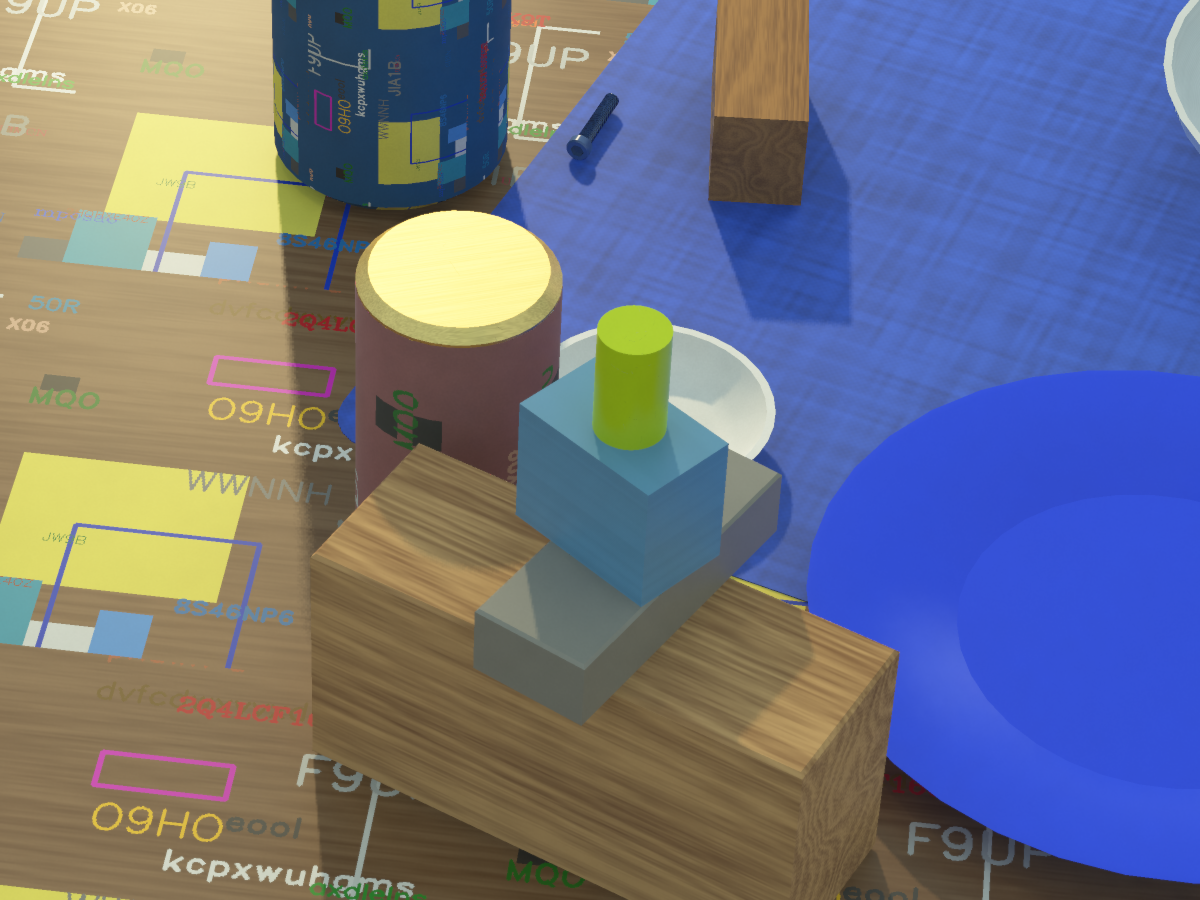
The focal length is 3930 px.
How far from the camera would you say the block located at (759,101) is, in meters? Answer in a sentence.
=> The camera is separated from the block located at (759,101) by 1.45 m.
Can you tell if the cylinder located at (632,377) is more than 2.6 m away from the camera?
=> no
how far away is the spot at (729,123) from the camera in this shot
Answer in meters. Answer in a sentence.
=> The spot at (729,123) sits 1.45 m from the camera.
What is the depth value of the spot at (680,257), in meters? Answer in a sentence.
=> The distance between the lens and the spot at (680,257) is 1.45 m.
The spot at (150,439) is how far from the camera, in meters? Answer in a sentence.
=> The distance from the camera to the spot at (150,439) is 1.36 m.
Using depth, how far is the cylinder located at (632,377) from the block located at (759,101), in meters? Answer in a sentence.
=> The direct distance between the cylinder located at (632,377) and the block located at (759,101) works out to 0.36 m.
Depth to the spot at (366,595), please. Answer in meters. Answer in a sentence.
=> The scene depth at the spot at (366,595) is 1.20 m.
Taking depth into account, what's the distance between the spot at (101,844) and the spot at (729,123), in meters? Answer in a sentence.
=> As the crow flies, the spot at (101,844) to the spot at (729,123) is 0.39 m.
